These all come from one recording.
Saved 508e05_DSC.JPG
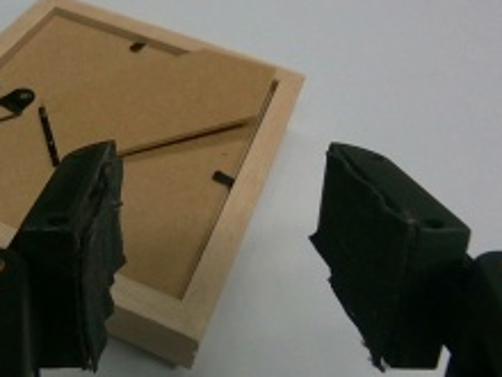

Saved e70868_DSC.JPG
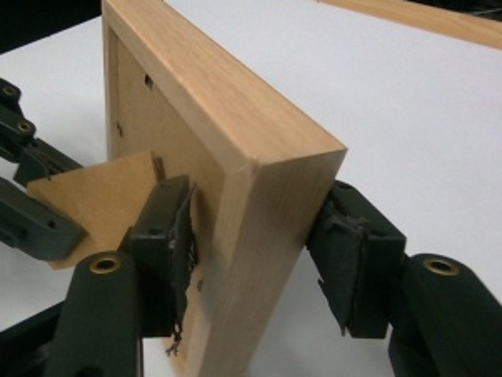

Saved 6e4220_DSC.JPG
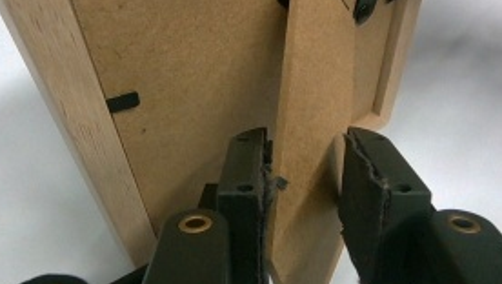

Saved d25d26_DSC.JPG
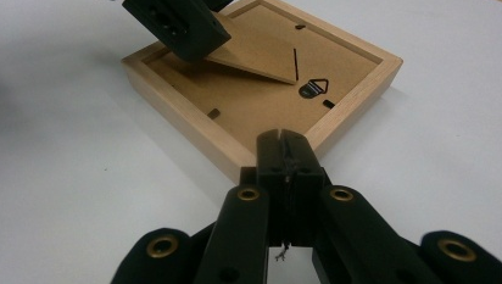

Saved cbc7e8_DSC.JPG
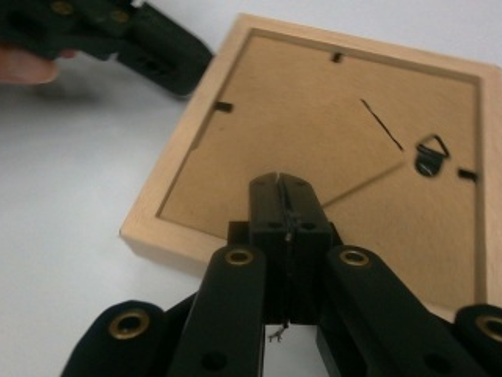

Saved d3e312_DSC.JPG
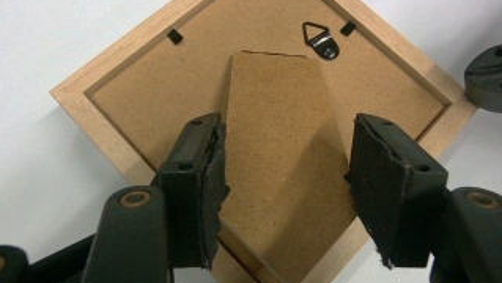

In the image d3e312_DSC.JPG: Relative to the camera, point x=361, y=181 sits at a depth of nine centimetres.
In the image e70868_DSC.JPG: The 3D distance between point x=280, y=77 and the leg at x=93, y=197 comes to twenty-two centimetres.
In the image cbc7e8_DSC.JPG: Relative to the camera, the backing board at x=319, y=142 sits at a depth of eleven centimetres.
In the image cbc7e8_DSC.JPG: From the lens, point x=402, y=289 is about six centimetres away.
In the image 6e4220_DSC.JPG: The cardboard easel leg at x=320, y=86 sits nine centimetres from the camera.
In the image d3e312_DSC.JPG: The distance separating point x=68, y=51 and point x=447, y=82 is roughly seventeen centimetres.
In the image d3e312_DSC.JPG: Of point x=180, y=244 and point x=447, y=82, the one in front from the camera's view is point x=180, y=244.
